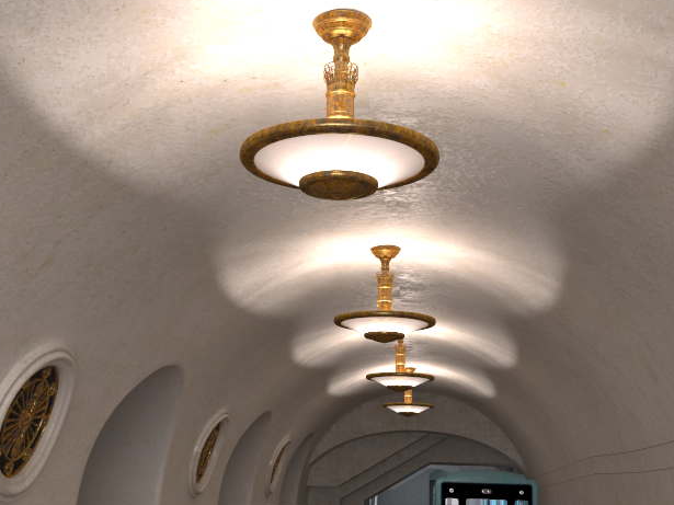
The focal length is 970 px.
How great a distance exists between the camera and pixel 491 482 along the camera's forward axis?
2073 centimetres

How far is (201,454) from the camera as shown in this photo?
12.8 metres

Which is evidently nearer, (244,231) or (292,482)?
(244,231)

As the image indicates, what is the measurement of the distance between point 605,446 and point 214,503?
562cm

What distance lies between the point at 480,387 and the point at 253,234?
11.5 m

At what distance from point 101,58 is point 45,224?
148cm

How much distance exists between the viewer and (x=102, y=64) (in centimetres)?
495

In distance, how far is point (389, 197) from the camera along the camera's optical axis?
812cm

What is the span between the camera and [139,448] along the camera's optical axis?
11.3 metres

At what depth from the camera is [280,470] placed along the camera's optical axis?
756 inches

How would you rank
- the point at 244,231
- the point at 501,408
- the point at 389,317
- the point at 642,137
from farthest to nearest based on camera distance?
the point at 501,408
the point at 389,317
the point at 244,231
the point at 642,137

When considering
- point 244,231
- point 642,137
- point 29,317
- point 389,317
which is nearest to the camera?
point 642,137

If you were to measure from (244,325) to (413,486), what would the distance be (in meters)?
51.2

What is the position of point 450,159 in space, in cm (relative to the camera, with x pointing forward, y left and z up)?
(702, -81, 66)

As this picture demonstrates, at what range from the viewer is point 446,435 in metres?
25.0

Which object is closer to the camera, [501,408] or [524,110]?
[524,110]

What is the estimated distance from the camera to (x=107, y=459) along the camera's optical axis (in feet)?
37.2

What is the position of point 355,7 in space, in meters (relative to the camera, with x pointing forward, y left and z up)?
(4.98, -0.09, 1.24)

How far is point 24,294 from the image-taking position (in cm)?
635

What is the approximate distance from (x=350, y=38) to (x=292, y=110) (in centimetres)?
118

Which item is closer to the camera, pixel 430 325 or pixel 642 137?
pixel 642 137

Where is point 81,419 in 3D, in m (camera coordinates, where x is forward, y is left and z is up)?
(8.31, 2.22, -1.45)

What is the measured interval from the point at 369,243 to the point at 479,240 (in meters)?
1.18
